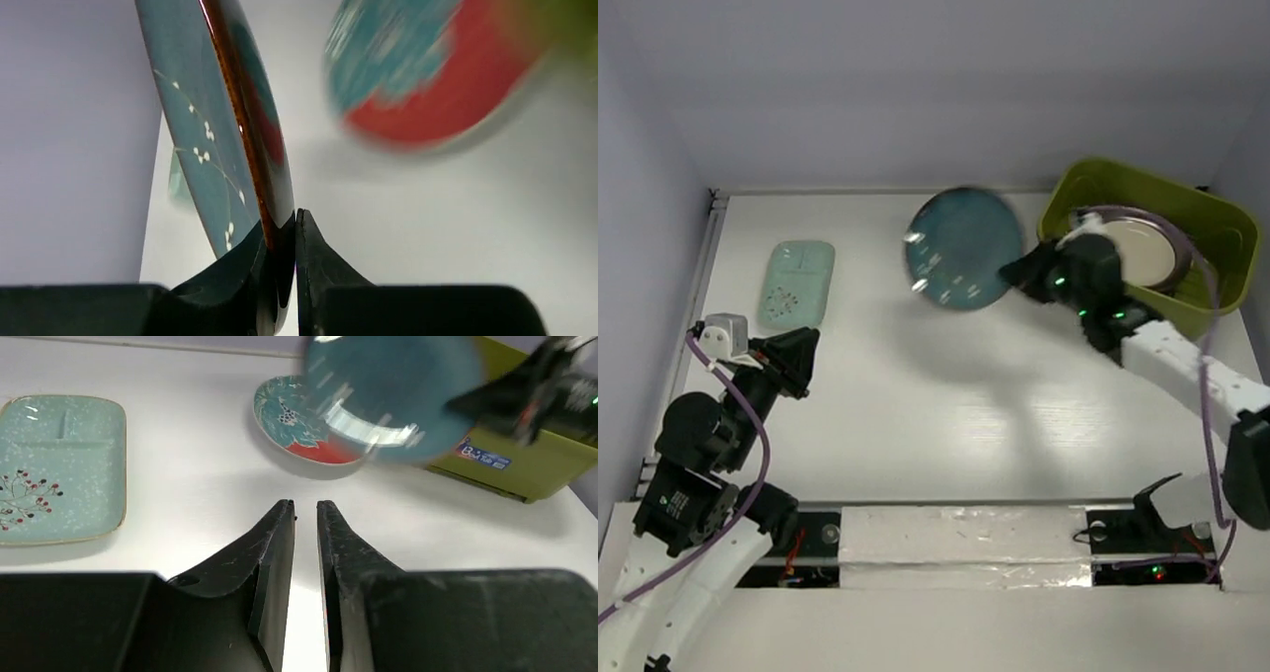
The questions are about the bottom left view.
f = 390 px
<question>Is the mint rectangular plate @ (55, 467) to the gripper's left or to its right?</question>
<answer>Left.</answer>
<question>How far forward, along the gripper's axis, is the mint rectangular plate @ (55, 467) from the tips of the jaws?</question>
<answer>19.3cm.</answer>
